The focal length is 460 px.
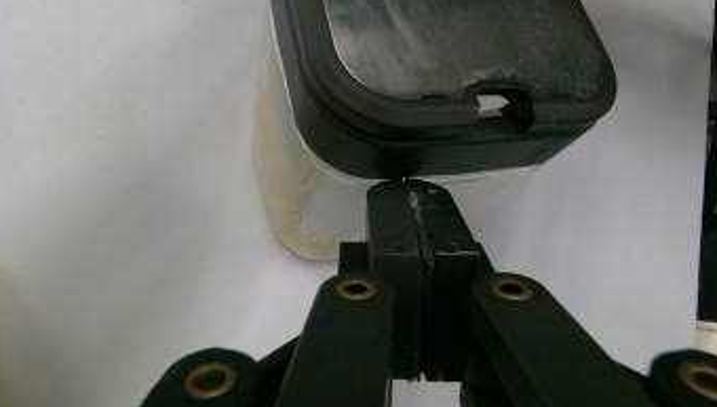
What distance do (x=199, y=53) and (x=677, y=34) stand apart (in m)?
0.27

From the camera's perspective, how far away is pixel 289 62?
3.61 inches

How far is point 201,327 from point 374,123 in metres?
0.09

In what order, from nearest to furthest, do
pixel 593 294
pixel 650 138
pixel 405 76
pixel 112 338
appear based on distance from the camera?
pixel 405 76 < pixel 112 338 < pixel 593 294 < pixel 650 138

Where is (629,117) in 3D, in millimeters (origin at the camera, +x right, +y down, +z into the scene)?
(138, -44, 233)

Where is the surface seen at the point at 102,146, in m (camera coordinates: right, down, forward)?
(-0.088, -0.020, 0.157)

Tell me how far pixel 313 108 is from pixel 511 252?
0.12m

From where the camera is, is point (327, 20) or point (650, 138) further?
point (650, 138)

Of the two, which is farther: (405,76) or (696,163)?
(696,163)

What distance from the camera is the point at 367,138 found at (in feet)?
0.31

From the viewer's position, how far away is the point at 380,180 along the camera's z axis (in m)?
0.10

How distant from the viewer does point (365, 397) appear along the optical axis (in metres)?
0.05

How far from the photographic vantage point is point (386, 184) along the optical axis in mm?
97

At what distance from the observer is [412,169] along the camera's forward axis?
0.306 ft

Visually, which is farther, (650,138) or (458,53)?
(650,138)

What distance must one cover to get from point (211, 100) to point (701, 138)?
0.25m

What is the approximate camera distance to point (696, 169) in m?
0.23

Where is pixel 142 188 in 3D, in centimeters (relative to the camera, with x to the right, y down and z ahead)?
(-7.3, -0.5, 15.5)

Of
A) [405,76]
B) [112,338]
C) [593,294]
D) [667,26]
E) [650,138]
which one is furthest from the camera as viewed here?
[667,26]

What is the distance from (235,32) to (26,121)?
0.08 m

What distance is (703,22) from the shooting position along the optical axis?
0.935 feet

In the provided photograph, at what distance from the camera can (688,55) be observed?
26.7 cm

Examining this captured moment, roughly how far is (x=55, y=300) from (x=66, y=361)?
1.8 centimetres
